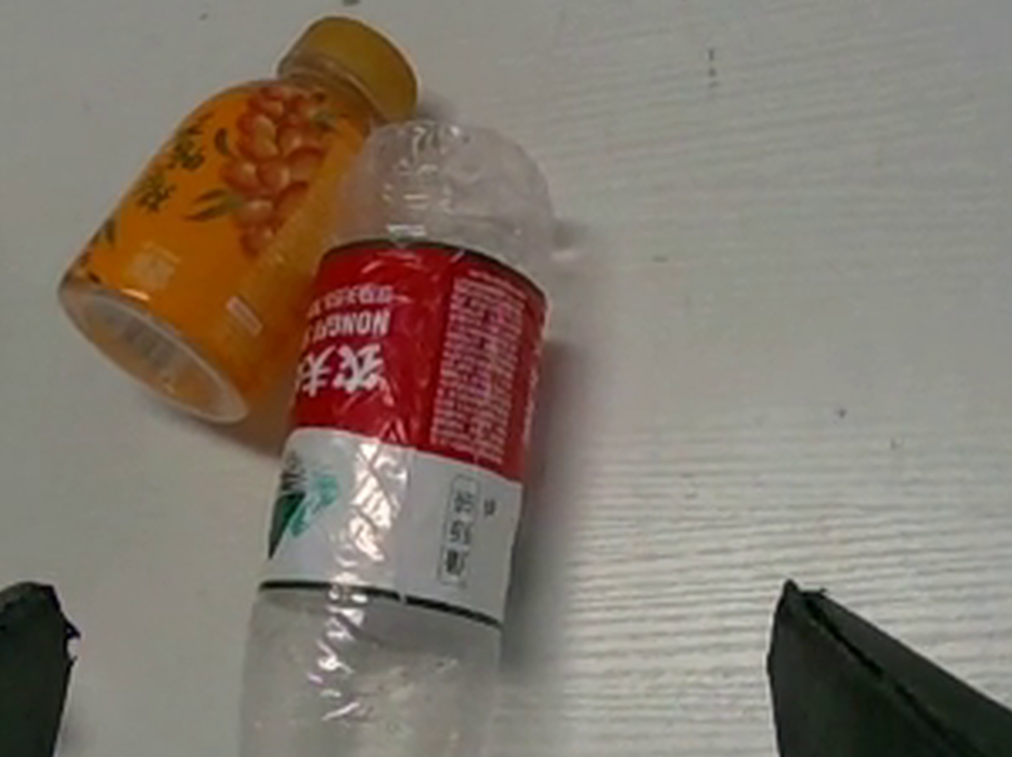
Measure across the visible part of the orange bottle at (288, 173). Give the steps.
Physical size ~ 12.2 cm
Edges: (135, 372), (388, 44)
Size in pixels = sqrt((388 - 135)**2 + (372 - 44)**2) = 414 px
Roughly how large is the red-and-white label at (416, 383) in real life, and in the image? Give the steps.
Physical size ~ 8.8 cm
Edges: (383, 592), (439, 247)
Size in pixels = sqrt((439 - 383)**2 + (592 - 247)**2) = 350 px
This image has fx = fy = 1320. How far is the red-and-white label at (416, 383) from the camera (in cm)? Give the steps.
Depth = focal length * physical size / size in pixels = 1320 * 8.8 / 350 = 33.2 cm
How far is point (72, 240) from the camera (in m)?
0.449
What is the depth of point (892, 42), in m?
0.372
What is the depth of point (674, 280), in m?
0.373
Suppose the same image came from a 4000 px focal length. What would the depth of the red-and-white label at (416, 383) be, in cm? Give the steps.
Depth = focal length * physical size / size in pixels = 4000 * 8.8 / 350 = 100.6 cm
